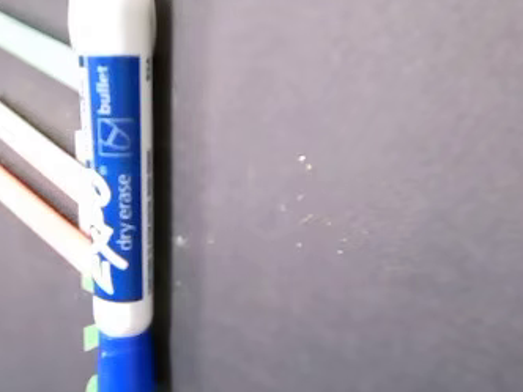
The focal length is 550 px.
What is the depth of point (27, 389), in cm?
24.3
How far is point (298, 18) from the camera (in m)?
0.11
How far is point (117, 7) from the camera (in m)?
0.12
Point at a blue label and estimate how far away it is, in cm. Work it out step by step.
Position in the image: (114, 77)
Endpoints: (111, 57), (117, 300)
Span in pixels = √((117 − 111)² + (300 − 57)²) = 243 px
Physical span ≈ 6.2 cm
Distance = focal length × physical span / span in pixels = 550 × 6.2 / 243 = 14.0 cm
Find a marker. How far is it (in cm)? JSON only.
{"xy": [111, 16], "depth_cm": 12.3}
